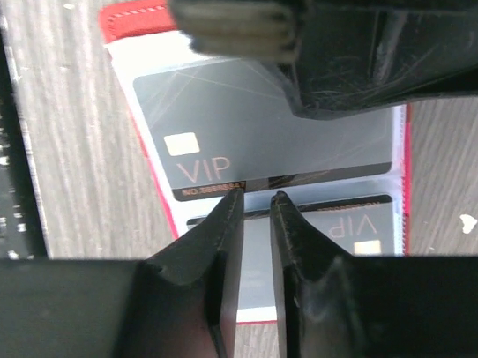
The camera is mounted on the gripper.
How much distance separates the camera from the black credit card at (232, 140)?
Around 137 millimeters
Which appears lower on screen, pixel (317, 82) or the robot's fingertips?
The robot's fingertips
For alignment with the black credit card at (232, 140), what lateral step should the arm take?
Left: 8 millimeters
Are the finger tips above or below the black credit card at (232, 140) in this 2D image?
Below
